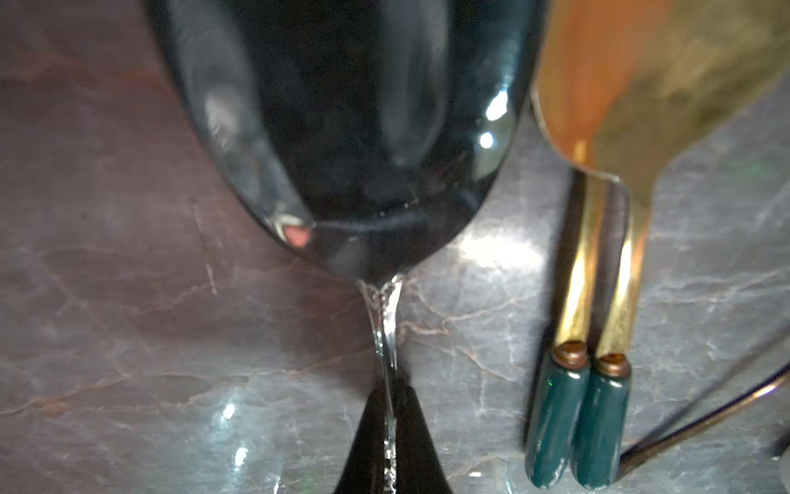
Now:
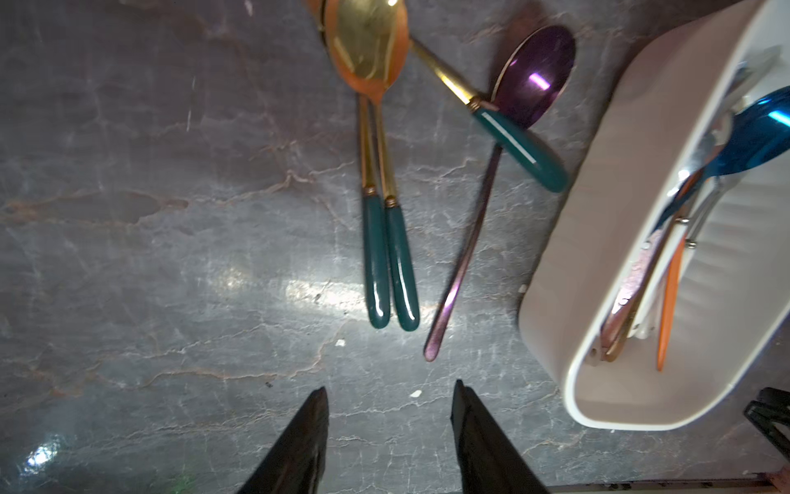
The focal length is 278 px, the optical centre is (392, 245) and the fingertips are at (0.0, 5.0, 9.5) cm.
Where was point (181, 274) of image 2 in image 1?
[262, 439]
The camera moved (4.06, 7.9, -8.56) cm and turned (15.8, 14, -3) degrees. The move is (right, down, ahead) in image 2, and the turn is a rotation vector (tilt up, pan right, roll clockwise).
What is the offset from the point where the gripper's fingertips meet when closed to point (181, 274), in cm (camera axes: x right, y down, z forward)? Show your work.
In image 1: (262, 439)
Lens distortion: small
With the camera's turn undone = (262, 439) rotated by (-15.8, -14, 3) degrees = (79, 638)
Disparity in y = 638 - 274 = 364 px
Pixels from centre = 638 - 245 = 393 px
Depth = (focal length · move down - pixels from centre · move ahead) / disparity = (278 · 7.9 - 393 · (-8.56)) / 364 = (2196.2 - (-3364.08)) / 364 = 5560.28 / 364 = 15.3 cm
Right of the camera = (x - centre x) · depth / focal length = (181 - 392) · 15.3 / 278 = -11.6 cm
Down from the camera = (y - centre y) · depth / focal length = (274 - 245) · 15.3 / 278 = 1.6 cm
Offset = (right, down, depth) - fingertips = (-11.6, 1.6, 15.3) - (0.0, 5.0, 9.5) = (-11.6, -3.4, 5.8) cm
Between the fingers? no
